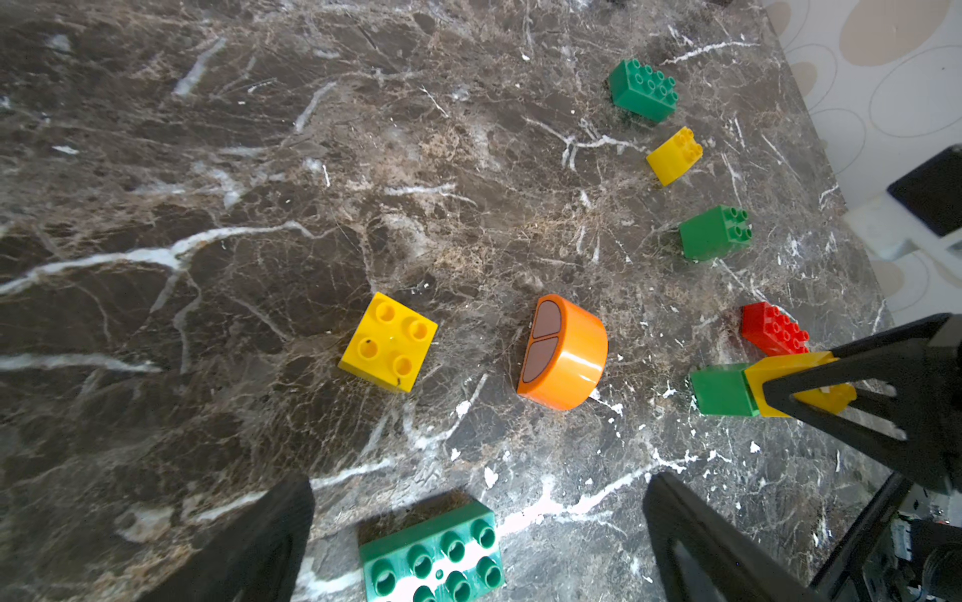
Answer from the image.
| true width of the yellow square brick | 1.2 inches. |
